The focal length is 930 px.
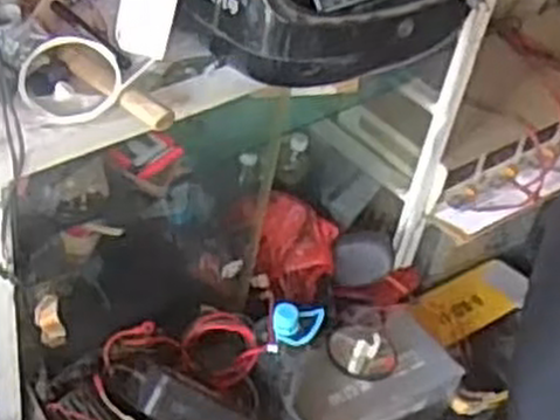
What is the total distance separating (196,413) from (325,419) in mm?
350

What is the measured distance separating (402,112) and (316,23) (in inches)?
29.67

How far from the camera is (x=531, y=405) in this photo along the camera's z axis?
129.9cm

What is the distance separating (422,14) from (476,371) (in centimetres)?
80.6

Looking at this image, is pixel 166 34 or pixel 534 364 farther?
pixel 534 364

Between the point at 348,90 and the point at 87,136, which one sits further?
the point at 348,90

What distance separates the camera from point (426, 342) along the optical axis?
5.079ft

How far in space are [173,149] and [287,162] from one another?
21.05 inches

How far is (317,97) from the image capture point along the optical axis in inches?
58.78

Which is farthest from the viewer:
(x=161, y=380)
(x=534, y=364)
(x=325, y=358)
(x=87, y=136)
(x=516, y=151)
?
(x=516, y=151)

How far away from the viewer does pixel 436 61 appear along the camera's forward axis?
1.48 metres

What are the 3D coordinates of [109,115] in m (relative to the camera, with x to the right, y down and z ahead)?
(-0.182, -0.101, 0.975)

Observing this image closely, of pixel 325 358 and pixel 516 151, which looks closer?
pixel 325 358

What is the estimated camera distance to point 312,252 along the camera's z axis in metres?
1.52

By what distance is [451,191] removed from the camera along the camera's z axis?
62.09 inches

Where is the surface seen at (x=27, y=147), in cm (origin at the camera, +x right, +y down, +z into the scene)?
(-25.9, -6.3, 92.5)

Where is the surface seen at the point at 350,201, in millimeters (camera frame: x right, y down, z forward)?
(156, -21, 2231)

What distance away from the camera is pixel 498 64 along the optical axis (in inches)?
68.64

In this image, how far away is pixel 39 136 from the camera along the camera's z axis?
936 mm

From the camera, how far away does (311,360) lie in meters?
1.45

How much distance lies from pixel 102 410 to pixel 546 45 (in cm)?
106.9

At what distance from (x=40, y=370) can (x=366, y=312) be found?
58.6cm

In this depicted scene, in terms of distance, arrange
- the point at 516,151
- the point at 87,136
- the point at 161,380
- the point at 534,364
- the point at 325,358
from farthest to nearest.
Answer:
the point at 516,151, the point at 325,358, the point at 534,364, the point at 161,380, the point at 87,136
